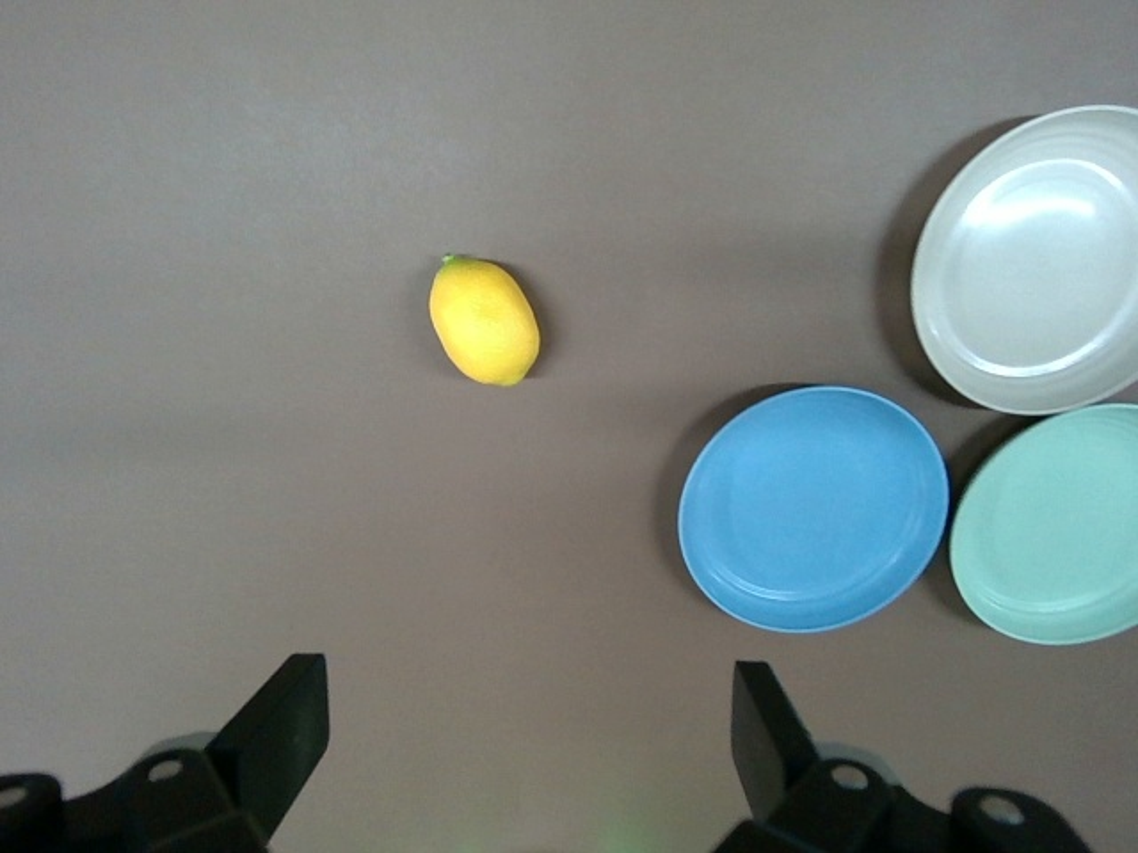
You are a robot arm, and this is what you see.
1. Which of the lemon or the blue plate at (815, 498) would throw a shadow covering less area if both stood equally far from a single light?
A: the lemon B: the blue plate
A
2. Is a small cleared corner of the counter enough for the lemon if it's enough for the blue plate at (815, 498)?
A: no B: yes
B
